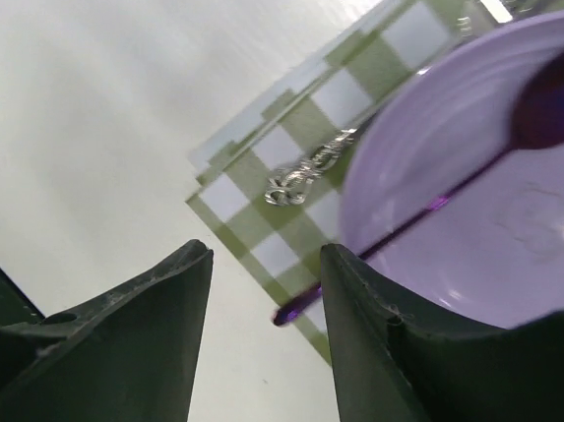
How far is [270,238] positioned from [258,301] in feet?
0.171

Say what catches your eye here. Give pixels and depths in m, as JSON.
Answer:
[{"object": "purple plate", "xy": [470, 214], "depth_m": 0.211}, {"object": "purple spoon", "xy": [431, 205], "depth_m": 0.213}]

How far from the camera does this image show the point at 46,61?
25.4cm

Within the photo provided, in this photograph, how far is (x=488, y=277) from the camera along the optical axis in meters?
0.220

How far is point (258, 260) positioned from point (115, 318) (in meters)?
0.190

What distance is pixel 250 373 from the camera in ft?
0.987

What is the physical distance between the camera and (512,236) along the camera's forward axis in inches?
8.26

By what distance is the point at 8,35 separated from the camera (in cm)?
25.5

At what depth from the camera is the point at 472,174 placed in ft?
0.658

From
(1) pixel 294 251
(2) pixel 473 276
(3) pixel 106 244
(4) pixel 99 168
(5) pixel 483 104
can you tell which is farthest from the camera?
(3) pixel 106 244

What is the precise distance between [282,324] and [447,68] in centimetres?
16.4

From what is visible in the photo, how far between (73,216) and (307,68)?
213 mm

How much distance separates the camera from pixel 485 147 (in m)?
0.197

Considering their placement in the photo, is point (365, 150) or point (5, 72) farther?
point (5, 72)

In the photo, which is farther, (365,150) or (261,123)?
(261,123)

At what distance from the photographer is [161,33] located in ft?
0.744

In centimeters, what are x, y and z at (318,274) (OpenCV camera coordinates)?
(2.3, 4.2, 25.4)

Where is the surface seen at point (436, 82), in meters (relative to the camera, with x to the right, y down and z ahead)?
(0.072, -0.060, 0.180)
